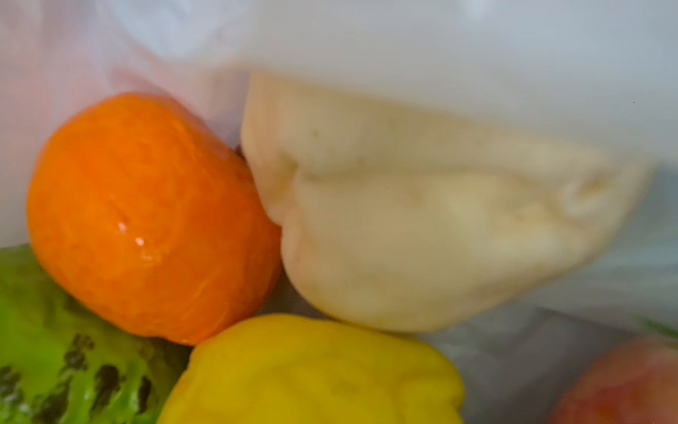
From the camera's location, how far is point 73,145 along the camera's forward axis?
0.07 meters

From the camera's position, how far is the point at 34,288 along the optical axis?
0.08 m

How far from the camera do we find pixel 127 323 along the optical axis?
0.07 meters

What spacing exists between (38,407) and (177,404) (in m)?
0.03

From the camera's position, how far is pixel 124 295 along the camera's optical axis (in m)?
0.07

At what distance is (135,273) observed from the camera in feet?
0.23

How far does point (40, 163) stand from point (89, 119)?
14 millimetres

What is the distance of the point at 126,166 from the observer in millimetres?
72

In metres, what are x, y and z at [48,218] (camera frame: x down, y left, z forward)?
(0.001, 0.059, 0.073)

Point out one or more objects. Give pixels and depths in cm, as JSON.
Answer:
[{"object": "orange fruit", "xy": [149, 218], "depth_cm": 7.1}]

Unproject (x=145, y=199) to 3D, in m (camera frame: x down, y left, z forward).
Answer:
(-0.002, 0.038, 0.071)

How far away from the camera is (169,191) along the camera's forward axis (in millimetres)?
73

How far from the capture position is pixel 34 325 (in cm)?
7.2

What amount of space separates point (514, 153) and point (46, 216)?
0.09 meters

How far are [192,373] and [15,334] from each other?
0.123 feet
